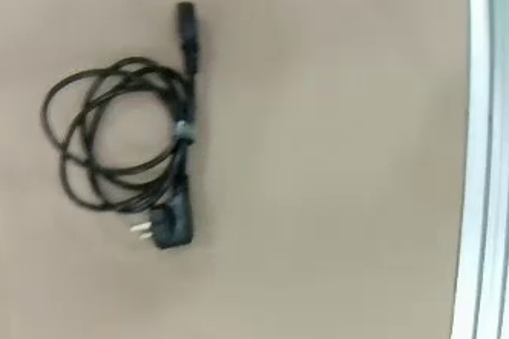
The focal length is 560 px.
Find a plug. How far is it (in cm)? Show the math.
Position in the image: (169, 226)
Edge pixels: (159, 203), (193, 234)
Size in pixels = √((193 − 159)² + (234 − 203)²) = 46 px
Physical size ≈ 3.7 cm
Distance = focal length × physical size / size in pixels = 560 × 3.7 / 46 = 45.0 cm
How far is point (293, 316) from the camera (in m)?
0.46
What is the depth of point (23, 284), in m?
0.45
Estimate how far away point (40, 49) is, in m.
0.46
